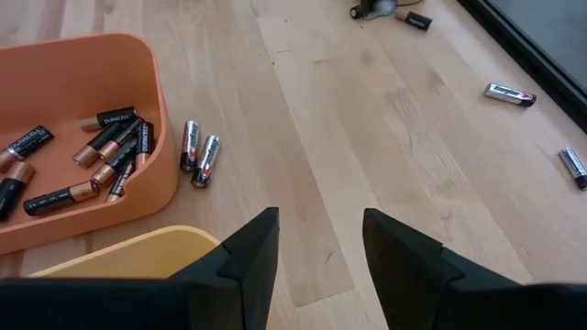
(1) From the camera's view, which side of the silver battery at <188, 159> faces away from the silvery battery at <500, 92>, right or left, so a sideways reach there won't hit the silvery battery at <500, 92>?
a. right
b. left
Solution: b
(2) If the silvery battery at <500, 92> rolls and bumps the silver battery at <188, 159>, does the silver battery at <188, 159> get pushed right or left as the camera sees it?
a. left
b. right
Solution: a
(3) After turning the picture upside down, would the silver battery at <188, 159> end up nearer the top edge than the silvery battery at <500, 92>?
a. no
b. yes
Solution: b
